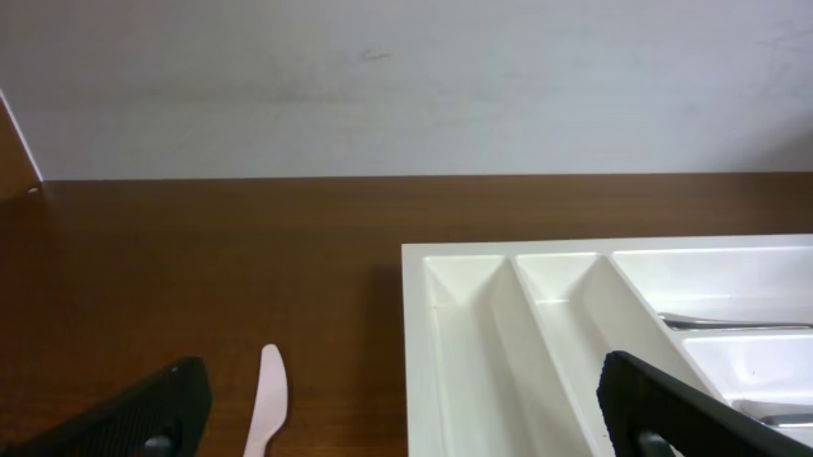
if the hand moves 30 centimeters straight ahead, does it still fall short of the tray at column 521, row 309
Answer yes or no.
no
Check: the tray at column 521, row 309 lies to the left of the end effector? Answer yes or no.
no
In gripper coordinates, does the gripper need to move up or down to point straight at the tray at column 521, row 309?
down
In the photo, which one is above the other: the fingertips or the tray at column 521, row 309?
the tray at column 521, row 309
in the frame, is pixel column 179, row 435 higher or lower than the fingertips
lower
